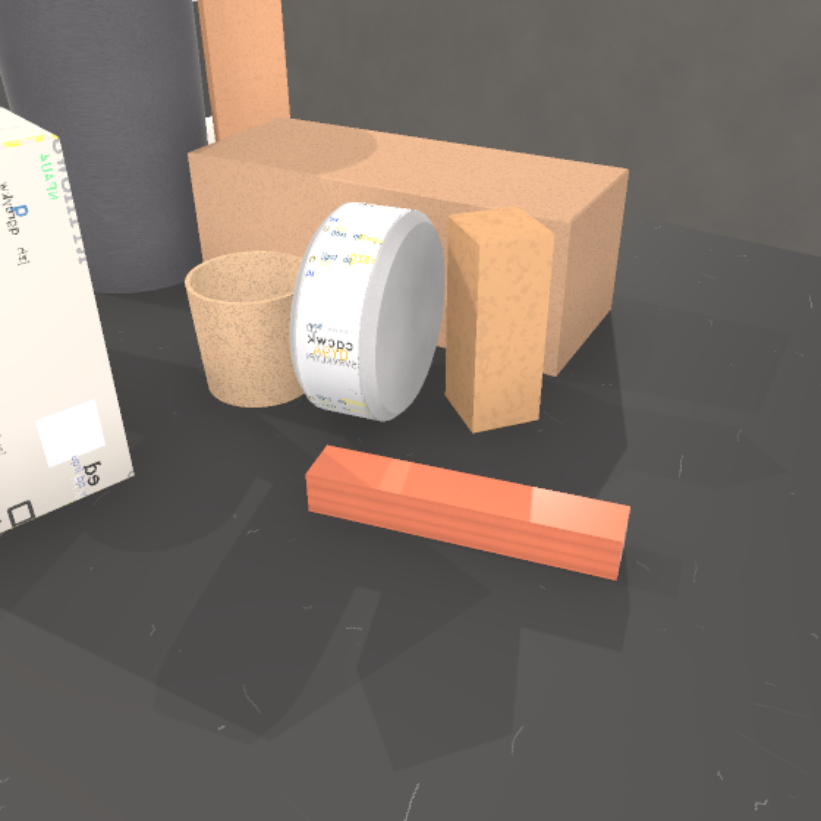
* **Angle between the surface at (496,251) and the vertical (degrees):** 0°
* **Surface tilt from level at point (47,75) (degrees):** 89°
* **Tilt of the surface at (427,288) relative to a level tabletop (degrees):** 90°
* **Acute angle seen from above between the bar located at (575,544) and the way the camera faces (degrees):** 70°
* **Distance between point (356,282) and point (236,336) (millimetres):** 67 millimeters
